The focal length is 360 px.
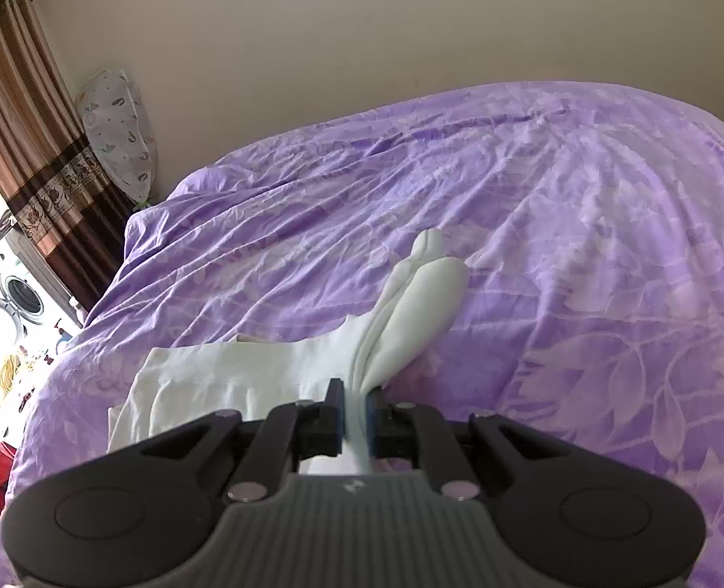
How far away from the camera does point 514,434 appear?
7.6cm

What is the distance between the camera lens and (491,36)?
3.888 feet

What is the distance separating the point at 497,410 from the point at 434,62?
1.516m

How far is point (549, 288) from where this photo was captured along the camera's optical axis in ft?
1.132

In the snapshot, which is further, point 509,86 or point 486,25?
point 486,25

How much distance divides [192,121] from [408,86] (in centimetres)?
106.8

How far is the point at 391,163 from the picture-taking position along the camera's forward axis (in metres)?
0.662

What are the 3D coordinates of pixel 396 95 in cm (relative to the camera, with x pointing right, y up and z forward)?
(15.5, 88.1, 143.4)

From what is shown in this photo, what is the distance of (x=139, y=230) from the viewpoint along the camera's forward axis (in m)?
0.717

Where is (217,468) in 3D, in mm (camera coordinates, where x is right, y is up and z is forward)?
(-30, -37, 66)

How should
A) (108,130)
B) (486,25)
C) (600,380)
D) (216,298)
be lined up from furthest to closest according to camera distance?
1. (108,130)
2. (486,25)
3. (216,298)
4. (600,380)

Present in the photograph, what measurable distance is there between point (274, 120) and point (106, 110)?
0.907 metres

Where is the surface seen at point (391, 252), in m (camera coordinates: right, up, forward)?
(0.039, 0.055, 0.473)

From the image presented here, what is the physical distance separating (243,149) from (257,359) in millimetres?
699

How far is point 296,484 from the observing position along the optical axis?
0.058 metres

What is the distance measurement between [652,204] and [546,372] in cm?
29.8

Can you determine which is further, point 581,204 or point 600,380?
point 581,204

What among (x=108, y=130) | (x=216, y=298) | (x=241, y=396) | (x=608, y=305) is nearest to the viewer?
(x=608, y=305)

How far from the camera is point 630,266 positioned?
1.062 feet

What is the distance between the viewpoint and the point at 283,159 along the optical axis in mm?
786

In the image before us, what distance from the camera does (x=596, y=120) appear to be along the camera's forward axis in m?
0.538

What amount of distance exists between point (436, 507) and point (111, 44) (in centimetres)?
214.1

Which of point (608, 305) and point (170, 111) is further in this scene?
point (170, 111)
